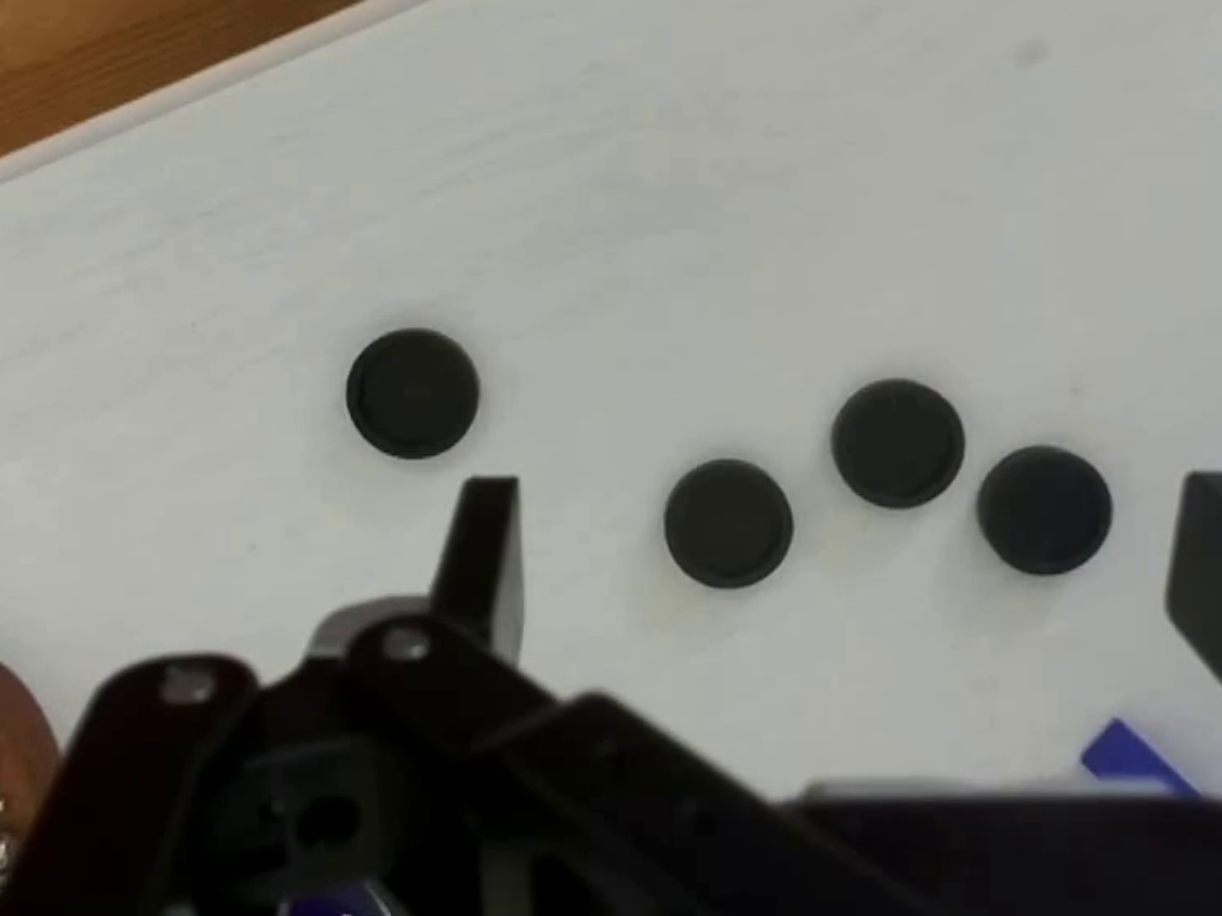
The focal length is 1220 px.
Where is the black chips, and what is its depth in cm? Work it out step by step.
Location: (896, 441)
Endpoints: (850, 396), (944, 490)
Size in pixels = √((944 − 850)² + (490 − 396)²) = 133 px
Physical size ≈ 3.2 cm
Depth = focal length × physical size ÷ size in pixels = 1220 × 3.2 ÷ 133 = 29.4 cm
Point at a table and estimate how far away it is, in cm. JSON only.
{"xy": [634, 160], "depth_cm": 28.5}
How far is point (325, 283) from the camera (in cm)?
28.9
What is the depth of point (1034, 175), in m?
0.28
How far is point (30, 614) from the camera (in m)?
0.30
